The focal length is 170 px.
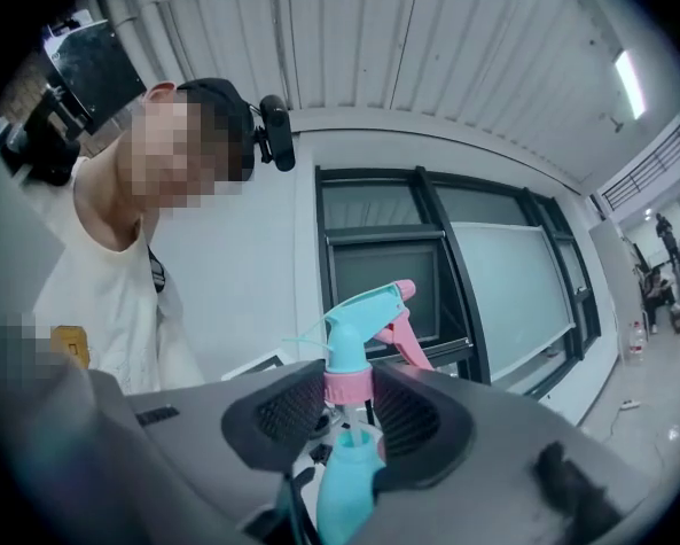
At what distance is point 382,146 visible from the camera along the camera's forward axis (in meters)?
1.29

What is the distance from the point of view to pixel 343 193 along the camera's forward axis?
58.63 inches

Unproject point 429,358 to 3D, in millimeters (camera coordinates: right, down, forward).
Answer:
(524, 507, 882)

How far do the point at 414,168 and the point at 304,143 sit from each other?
103.8 cm

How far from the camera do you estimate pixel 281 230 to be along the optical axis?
0.88m

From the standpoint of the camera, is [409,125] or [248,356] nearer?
[248,356]

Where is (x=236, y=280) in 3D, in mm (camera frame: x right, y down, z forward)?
(-502, 36, 780)

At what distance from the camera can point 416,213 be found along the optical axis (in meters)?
1.44

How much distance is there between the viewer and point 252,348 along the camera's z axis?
2.213 feet

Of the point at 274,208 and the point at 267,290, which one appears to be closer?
the point at 267,290

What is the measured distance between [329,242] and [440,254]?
831 millimetres

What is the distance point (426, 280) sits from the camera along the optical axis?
1247 mm

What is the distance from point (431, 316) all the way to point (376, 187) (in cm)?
123.2

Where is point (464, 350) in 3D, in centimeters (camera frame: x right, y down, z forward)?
(79.0, 49.4, 88.9)

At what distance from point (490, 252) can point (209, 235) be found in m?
2.11

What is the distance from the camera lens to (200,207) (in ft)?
3.08

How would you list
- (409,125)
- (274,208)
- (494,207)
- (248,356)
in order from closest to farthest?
1. (248,356)
2. (274,208)
3. (409,125)
4. (494,207)

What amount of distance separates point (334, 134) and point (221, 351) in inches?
63.80

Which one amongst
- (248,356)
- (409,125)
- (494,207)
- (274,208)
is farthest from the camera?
(494,207)

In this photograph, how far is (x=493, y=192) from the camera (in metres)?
1.54

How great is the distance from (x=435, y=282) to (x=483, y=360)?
65.9 cm

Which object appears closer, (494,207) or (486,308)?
(486,308)

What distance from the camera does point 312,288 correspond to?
77.2 centimetres
